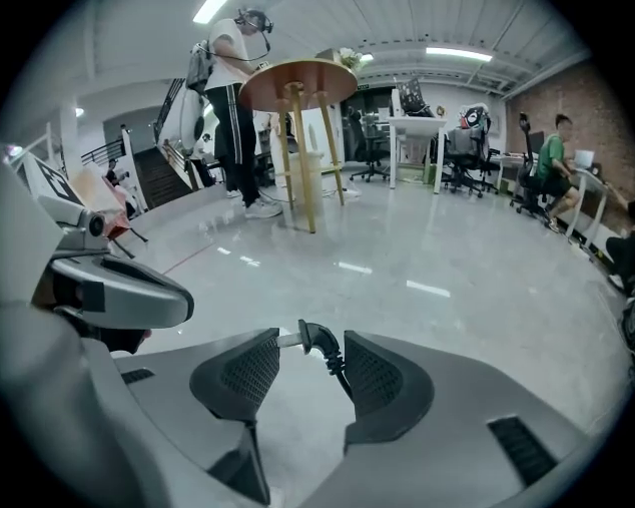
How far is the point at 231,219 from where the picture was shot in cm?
111.0

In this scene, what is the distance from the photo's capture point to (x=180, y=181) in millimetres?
3254

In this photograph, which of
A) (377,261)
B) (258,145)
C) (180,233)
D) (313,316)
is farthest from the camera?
(258,145)

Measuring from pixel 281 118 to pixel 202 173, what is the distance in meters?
3.764

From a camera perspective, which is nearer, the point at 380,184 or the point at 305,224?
the point at 305,224

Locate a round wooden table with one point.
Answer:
(297, 83)

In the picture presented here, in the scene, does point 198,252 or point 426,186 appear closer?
point 198,252

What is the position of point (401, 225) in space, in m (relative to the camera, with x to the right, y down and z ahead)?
(0.414, -0.140, 0.693)

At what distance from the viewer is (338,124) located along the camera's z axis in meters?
3.774

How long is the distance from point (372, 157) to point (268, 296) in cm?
234.3

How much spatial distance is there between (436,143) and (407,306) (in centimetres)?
294.5

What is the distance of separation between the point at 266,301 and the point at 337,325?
195 millimetres

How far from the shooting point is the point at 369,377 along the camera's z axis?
0.068 metres

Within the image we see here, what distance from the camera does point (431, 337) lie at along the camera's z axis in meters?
0.247

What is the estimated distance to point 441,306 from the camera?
301mm

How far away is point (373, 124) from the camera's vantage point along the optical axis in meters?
3.572

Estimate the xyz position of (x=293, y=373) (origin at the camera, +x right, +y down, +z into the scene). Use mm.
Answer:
(-42, 216, 230)

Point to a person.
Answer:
(233, 99)

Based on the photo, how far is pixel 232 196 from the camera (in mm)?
2478
